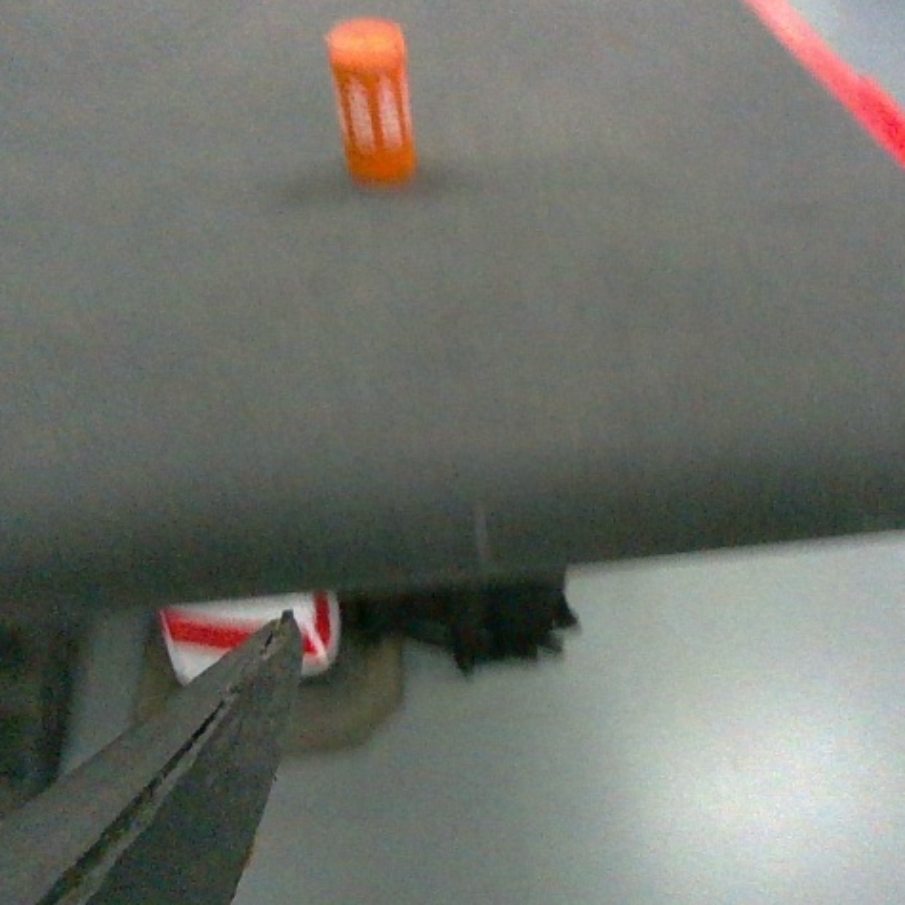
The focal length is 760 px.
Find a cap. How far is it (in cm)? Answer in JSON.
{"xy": [366, 44], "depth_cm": 43.3}
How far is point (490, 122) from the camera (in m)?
0.556
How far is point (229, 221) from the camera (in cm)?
45.8
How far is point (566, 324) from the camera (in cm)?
40.3
